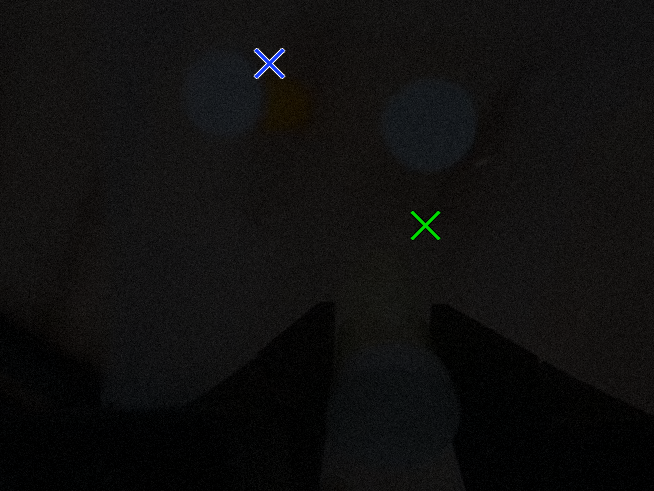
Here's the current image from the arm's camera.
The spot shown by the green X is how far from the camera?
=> approx. 0.202 meters
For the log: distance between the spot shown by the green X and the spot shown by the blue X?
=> approx. 0.101 meters
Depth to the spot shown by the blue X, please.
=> approx. 0.198 meters
